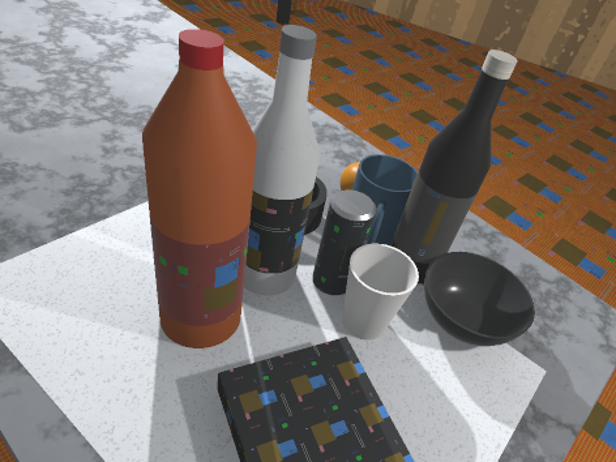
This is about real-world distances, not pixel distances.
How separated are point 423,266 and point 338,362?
0.647 ft

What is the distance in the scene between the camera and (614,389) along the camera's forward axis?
1290mm

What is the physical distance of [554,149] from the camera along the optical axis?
7.841 ft

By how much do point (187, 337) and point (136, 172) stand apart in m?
0.319

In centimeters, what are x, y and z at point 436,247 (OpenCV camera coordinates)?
(16.5, 2.1, 58.9)

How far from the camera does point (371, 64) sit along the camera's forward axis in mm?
2786

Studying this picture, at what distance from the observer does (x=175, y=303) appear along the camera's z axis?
0.467 meters

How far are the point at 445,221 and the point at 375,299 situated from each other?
0.480 ft

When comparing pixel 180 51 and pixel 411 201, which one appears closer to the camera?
pixel 180 51

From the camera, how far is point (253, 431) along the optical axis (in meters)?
0.420

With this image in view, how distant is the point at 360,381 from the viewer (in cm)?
47.2

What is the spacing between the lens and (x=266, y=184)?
1.548ft

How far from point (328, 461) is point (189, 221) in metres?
0.241

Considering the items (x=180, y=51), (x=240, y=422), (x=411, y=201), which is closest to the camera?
(x=180, y=51)

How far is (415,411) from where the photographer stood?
0.489m

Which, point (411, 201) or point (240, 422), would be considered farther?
point (411, 201)

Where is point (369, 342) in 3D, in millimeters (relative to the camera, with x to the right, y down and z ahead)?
(74, 133, 549)
